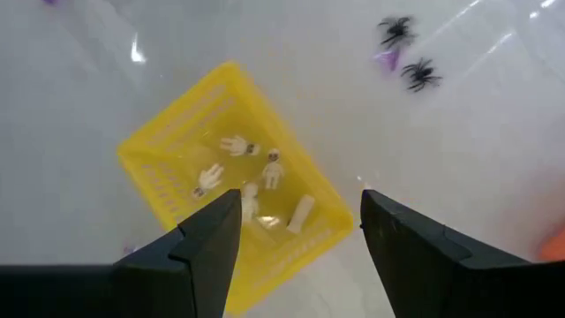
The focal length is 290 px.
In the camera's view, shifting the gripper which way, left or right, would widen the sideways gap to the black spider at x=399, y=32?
left
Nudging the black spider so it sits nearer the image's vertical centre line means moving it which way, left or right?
left
